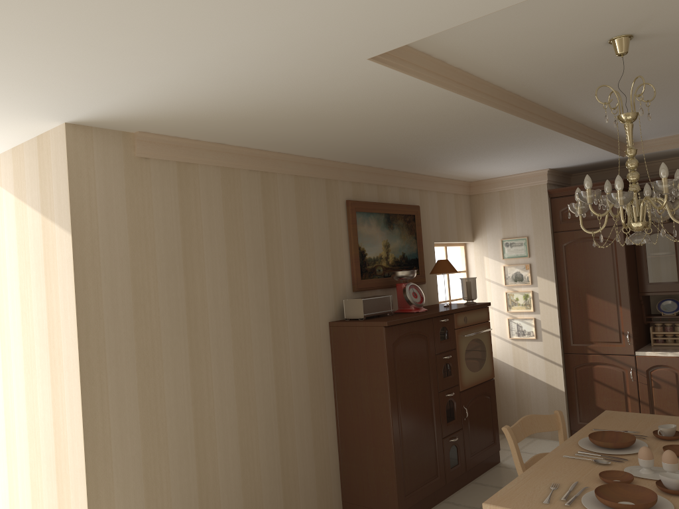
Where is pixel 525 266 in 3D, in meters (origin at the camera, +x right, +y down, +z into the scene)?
(1.76, 0.12, 5.56)

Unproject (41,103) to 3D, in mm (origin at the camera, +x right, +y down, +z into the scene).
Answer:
(-1275, -645, 2515)

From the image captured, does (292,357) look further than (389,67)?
Yes

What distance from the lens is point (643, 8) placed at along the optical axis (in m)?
2.24

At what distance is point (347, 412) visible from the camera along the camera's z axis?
13.3 ft

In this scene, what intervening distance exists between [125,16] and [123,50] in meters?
0.27

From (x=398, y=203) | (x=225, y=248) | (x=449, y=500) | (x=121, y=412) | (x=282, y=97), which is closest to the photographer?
(x=282, y=97)

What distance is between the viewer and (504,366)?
5721mm

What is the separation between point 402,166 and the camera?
15.4ft

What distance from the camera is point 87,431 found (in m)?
2.78

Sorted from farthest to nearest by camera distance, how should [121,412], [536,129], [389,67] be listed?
[536,129], [121,412], [389,67]

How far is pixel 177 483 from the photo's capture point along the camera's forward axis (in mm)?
3125

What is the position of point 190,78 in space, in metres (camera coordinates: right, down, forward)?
(-0.59, -0.70, 2.34)

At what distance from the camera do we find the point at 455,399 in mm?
4444

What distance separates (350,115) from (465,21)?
1.14m

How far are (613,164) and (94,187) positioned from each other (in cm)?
450

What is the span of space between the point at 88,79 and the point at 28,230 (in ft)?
3.93

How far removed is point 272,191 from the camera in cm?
382

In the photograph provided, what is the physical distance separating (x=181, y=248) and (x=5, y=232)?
1.00m

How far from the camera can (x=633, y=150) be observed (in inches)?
98.4

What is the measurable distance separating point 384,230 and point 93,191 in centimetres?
241

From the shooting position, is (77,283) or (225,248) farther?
(225,248)

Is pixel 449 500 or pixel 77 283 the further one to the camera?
pixel 449 500
